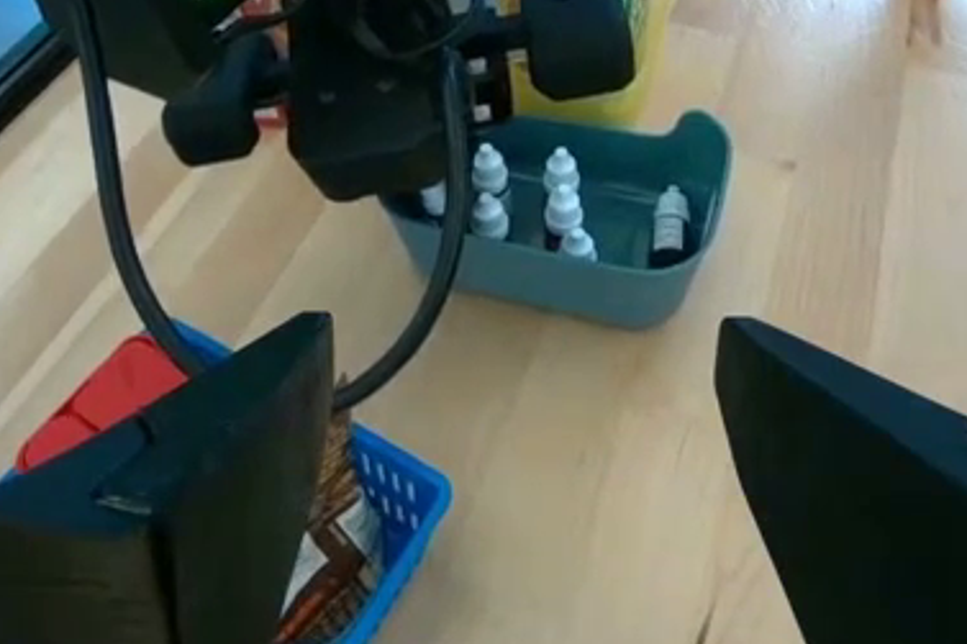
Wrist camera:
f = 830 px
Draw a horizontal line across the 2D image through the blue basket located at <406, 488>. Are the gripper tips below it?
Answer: no
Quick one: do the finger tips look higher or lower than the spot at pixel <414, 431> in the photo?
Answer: higher
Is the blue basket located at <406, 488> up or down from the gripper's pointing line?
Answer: down
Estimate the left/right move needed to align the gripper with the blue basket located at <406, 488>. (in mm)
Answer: left by 25 millimetres
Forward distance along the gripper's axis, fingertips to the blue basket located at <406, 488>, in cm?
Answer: 15.6 centimetres
